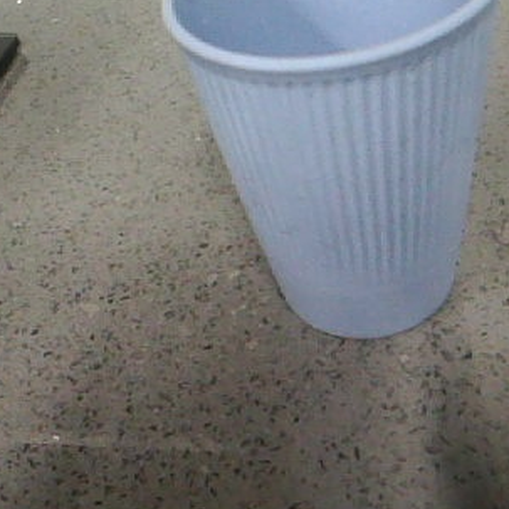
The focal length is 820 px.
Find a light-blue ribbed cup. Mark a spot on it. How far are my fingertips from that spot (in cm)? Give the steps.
Where the fingertips would meet: pixel (256, 437), depth ≈ 11.7 cm
Light-blue ribbed cup: pixel (333, 22), depth ≈ 24.2 cm
Ahead = object depth - fingertip depth = 24.2 - 11.7 = 12.5 cm
Right of the fingertips ≈ 2.3 cm
Down from the fingertips ≈ -8.8 cm
Distance = sqrt(ahead^2 + right^2 + down^2) = sqrt(12.5^2 + 2.3^2 + (-8.8)^2) = 15.5 cm
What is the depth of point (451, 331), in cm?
24.5
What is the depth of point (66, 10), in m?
0.449
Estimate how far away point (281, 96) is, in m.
0.175
